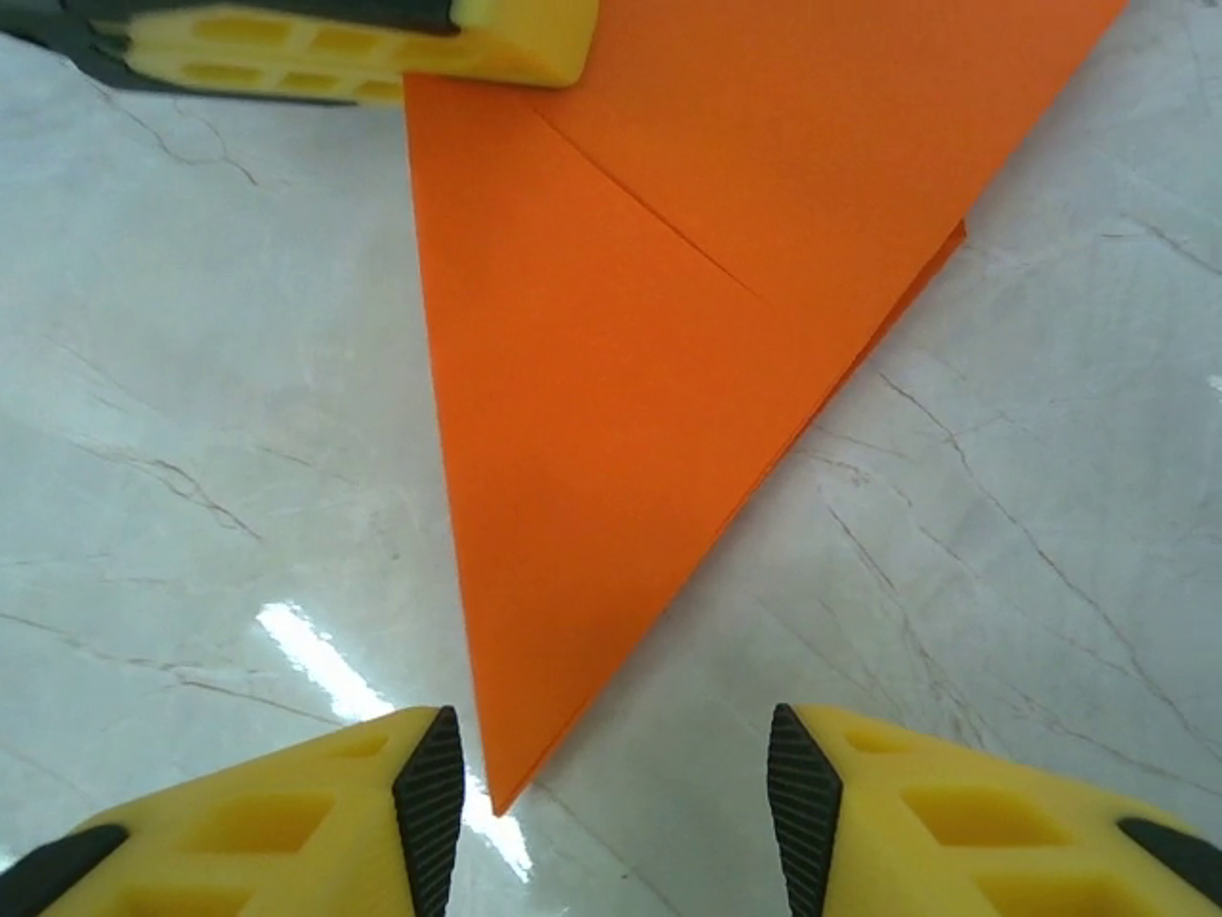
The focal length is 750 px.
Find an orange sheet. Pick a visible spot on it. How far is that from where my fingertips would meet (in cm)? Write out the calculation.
Where the fingertips would meet: at (614, 744), depth ~ 9.3 cm
Orange sheet: at (669, 247), depth ~ 12.4 cm
Forward = object depth - fingertip depth = 12.4 - 9.3 = 3.1 cm
Right of the fingertips ~ 1.0 cm
Down from the fingertips ~ -7.0 cm
Straight-line distance = sqrt(forward**2 + right**2 + down**2) = sqrt(3.1**2 + 1.0**2 + (-7.0)**2) = 7.7 cm
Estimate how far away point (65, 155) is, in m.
0.182
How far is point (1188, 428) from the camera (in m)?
0.123
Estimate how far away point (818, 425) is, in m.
0.135
